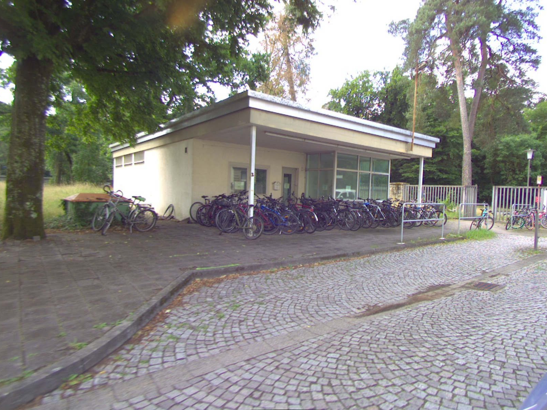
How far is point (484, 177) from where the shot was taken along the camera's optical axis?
54769 millimetres

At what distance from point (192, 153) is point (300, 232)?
497 centimetres

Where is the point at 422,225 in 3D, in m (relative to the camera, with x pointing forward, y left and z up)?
(14.26, -6.37, -0.85)

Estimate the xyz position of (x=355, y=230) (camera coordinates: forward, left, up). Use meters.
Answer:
(11.83, -2.89, -0.85)

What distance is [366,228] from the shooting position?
497 inches

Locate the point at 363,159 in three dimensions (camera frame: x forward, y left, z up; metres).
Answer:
(17.56, -4.74, 2.31)

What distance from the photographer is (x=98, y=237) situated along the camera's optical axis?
825 cm

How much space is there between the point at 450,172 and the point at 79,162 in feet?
166

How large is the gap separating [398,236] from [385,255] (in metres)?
2.81

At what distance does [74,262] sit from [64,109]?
9.23 m

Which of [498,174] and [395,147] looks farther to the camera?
[498,174]

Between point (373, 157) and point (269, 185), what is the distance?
218 inches

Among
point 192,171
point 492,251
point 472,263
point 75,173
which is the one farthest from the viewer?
point 75,173

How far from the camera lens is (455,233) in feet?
38.7

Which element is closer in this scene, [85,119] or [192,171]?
[192,171]

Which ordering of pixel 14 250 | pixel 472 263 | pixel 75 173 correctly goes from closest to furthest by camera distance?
pixel 14 250 → pixel 472 263 → pixel 75 173

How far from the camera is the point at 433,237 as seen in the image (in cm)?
1090

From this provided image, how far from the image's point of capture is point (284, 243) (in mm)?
8561

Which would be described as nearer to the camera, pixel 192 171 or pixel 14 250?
pixel 14 250

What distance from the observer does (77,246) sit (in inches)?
281

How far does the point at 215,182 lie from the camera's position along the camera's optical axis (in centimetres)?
1302

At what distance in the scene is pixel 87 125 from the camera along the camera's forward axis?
14487mm

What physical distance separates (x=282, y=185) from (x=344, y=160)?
5068mm
